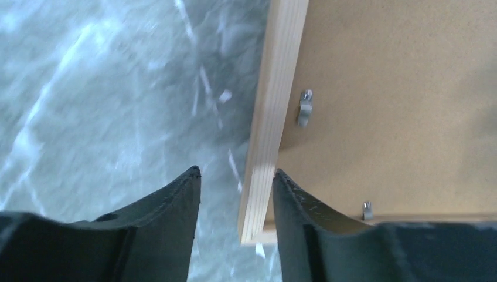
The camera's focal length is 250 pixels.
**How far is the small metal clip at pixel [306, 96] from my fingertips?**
about 0.06 m

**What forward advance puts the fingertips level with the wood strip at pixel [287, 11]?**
about 0.05 m

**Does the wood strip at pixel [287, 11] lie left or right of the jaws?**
right

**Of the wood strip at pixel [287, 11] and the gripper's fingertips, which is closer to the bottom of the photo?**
the gripper's fingertips

